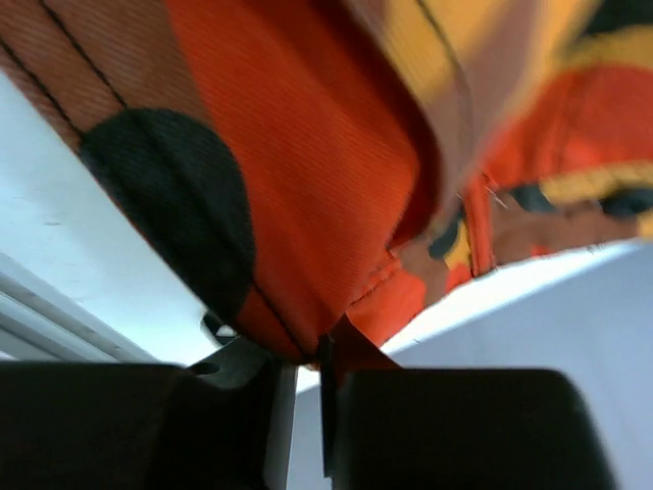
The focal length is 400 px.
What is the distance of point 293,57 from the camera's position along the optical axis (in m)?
0.069

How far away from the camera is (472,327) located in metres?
0.248

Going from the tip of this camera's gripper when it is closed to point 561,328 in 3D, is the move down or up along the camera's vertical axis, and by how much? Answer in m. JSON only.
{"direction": "down", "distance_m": 0.033}

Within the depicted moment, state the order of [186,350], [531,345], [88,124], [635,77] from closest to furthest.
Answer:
[88,124], [635,77], [186,350], [531,345]

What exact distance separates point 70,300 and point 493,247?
170 millimetres

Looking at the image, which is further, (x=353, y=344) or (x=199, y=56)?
(x=353, y=344)

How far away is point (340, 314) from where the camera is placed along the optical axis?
9.6cm

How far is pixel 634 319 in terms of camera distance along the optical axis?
0.244m

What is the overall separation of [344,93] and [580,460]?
6.6cm

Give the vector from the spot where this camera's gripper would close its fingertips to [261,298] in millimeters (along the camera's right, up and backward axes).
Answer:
(-6, 7, 72)

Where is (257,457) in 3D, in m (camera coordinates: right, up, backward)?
(-0.015, -0.044, -0.085)

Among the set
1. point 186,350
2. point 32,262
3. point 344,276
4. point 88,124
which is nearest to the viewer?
point 88,124

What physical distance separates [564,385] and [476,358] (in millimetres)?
243

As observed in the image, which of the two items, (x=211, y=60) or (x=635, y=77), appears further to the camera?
(x=635, y=77)

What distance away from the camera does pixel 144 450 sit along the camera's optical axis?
1.61 inches

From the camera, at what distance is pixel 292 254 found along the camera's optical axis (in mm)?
78

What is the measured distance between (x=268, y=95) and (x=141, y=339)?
151 mm

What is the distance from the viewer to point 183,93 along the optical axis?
62 millimetres

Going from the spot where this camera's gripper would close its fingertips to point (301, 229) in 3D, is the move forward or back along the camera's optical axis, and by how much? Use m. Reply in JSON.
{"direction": "back", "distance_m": 0.072}

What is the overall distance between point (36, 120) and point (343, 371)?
0.107 metres

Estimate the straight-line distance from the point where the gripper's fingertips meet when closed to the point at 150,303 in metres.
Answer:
0.070

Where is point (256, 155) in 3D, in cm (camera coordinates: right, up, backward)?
(-1.2, 1.6, -6.9)

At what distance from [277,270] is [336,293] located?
0.018 m

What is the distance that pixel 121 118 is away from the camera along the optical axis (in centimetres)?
6.1

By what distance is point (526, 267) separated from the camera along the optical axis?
217mm

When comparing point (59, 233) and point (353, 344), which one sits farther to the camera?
point (59, 233)

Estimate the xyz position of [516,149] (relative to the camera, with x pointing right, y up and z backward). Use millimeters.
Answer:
(65, 35, -137)
